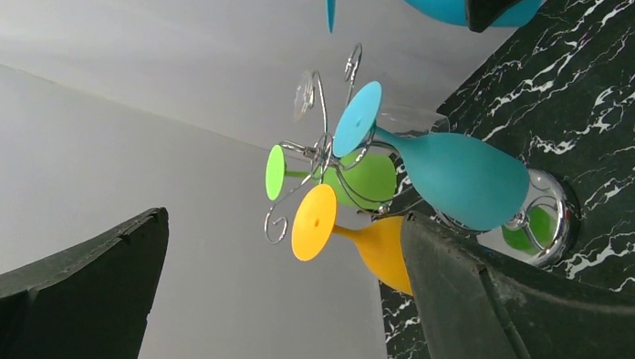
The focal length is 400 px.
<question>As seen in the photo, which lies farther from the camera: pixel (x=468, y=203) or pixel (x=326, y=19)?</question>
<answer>Pixel (x=326, y=19)</answer>
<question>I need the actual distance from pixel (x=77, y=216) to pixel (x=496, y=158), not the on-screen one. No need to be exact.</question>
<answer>About 25 inches</answer>
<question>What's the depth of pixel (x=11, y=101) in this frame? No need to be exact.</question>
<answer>About 26 inches</answer>
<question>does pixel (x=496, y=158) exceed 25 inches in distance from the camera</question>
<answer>No</answer>
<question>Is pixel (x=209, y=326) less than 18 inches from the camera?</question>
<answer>No</answer>
